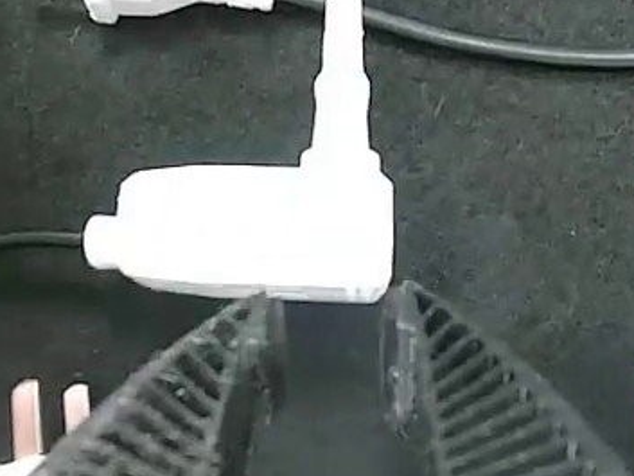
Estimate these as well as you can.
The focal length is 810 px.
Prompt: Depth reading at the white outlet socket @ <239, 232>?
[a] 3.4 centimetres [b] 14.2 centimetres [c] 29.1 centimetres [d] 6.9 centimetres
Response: b

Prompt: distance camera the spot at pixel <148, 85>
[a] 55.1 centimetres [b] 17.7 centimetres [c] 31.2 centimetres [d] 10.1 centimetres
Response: b

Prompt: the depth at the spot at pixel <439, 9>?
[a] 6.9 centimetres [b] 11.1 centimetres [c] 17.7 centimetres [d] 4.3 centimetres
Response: c

